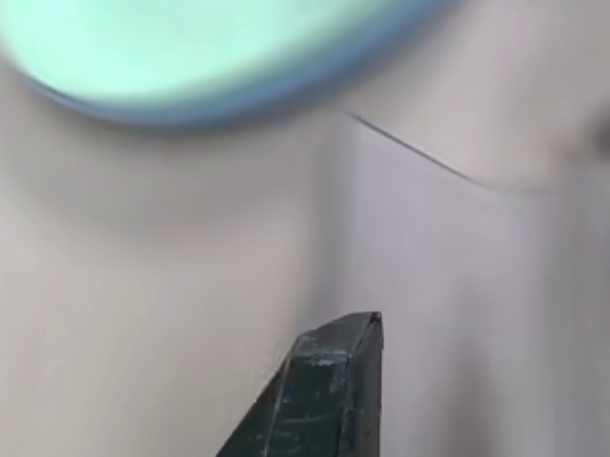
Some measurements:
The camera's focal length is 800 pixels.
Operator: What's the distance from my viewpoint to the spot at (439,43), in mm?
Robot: 217
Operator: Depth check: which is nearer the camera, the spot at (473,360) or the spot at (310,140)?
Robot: spot at (473,360)
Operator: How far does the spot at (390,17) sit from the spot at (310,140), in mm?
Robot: 40
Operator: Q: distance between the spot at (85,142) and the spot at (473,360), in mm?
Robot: 162
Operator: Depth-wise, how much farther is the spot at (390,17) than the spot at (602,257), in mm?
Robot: 51
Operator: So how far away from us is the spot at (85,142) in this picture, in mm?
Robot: 275
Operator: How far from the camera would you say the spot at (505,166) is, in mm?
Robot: 190
